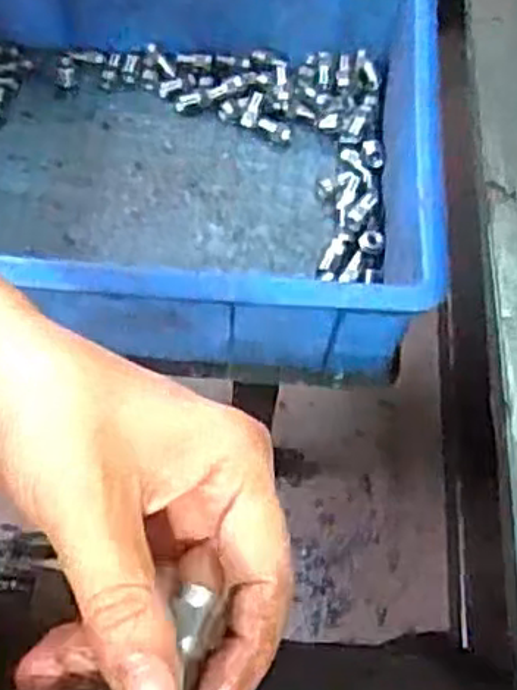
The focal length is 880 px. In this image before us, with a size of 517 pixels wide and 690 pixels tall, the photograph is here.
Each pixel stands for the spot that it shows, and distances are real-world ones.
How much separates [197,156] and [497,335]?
0.360 metres

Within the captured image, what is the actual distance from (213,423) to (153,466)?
21 millimetres

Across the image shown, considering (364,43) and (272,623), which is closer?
(272,623)

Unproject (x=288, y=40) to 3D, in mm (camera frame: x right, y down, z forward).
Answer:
(24, -243, 676)

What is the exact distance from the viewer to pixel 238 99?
69.3 centimetres

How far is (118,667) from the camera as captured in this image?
22.5cm

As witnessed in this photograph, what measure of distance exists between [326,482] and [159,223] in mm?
418

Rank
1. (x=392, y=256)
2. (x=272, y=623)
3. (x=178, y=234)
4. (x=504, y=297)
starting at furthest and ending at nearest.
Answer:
(x=178, y=234) > (x=392, y=256) > (x=504, y=297) > (x=272, y=623)

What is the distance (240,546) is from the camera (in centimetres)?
24.6

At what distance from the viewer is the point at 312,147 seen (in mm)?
690

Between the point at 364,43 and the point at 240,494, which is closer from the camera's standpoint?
the point at 240,494

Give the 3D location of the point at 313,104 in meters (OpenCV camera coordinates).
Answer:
(0.045, -0.195, 0.693)

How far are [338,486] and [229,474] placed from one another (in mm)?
734

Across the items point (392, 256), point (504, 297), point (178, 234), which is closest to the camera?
point (504, 297)

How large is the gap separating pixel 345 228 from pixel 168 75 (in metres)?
0.201

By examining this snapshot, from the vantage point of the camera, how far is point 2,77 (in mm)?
700

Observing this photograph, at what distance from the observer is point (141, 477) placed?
0.243 metres

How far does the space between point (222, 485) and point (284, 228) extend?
1.423 ft

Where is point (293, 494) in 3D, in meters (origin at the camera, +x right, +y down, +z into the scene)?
(0.037, 0.156, 0.960)

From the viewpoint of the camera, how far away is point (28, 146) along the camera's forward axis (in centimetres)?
68.0

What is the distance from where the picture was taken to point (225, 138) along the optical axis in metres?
0.692

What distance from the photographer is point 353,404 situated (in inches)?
39.66

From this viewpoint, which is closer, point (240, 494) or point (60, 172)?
point (240, 494)
